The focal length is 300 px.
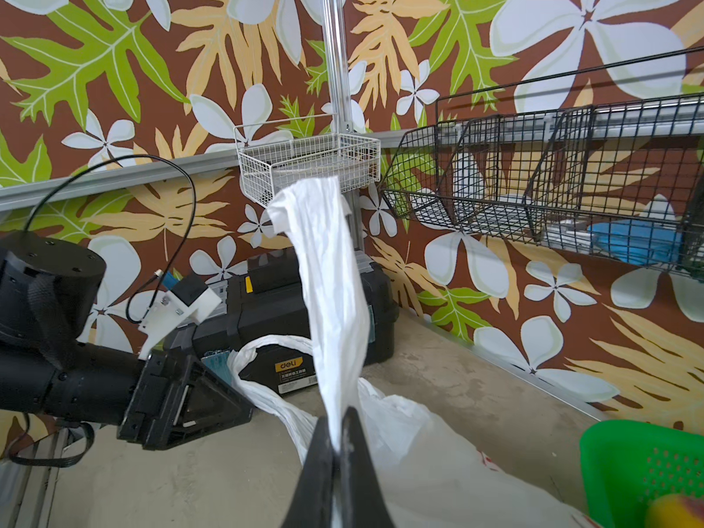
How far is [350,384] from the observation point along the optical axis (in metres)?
0.090

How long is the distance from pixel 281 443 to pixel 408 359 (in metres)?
0.282

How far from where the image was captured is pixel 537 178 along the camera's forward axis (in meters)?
0.468

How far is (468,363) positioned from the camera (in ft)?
1.943

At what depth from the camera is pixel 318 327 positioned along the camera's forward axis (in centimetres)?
9.5

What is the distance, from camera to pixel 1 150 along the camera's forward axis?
0.388 m

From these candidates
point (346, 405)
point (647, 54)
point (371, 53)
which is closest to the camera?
point (346, 405)

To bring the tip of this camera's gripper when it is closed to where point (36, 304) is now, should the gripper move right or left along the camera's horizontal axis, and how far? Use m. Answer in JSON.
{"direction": "left", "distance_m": 0.208}

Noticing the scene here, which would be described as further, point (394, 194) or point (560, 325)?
point (394, 194)

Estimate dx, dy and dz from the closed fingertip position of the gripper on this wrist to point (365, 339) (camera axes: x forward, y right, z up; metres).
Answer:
(0.000, 0.012, 0.028)

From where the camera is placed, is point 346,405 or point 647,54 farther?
point 647,54

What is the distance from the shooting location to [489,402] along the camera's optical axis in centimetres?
51.2

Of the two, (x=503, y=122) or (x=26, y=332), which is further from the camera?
(x=503, y=122)

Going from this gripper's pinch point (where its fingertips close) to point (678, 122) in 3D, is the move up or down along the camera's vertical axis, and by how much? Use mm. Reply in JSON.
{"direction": "up", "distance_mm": 183}

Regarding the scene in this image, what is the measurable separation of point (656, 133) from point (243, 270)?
0.686 meters

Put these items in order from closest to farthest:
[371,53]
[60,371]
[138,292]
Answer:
1. [60,371]
2. [138,292]
3. [371,53]

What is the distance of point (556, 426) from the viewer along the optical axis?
0.467 metres

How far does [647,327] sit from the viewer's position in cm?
43.2

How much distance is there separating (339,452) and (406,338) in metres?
0.615

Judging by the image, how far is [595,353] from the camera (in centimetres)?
48.9

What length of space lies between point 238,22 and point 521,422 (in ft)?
2.671

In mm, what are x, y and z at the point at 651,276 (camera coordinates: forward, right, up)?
(411, 379, -14)

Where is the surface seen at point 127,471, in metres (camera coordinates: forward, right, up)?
(0.449, -0.364, -0.312)

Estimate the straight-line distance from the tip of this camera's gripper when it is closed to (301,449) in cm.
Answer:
19.8

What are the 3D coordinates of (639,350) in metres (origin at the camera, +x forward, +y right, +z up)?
(0.446, 0.395, -0.111)

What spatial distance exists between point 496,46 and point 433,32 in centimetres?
11.8

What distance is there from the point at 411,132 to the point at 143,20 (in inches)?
19.41
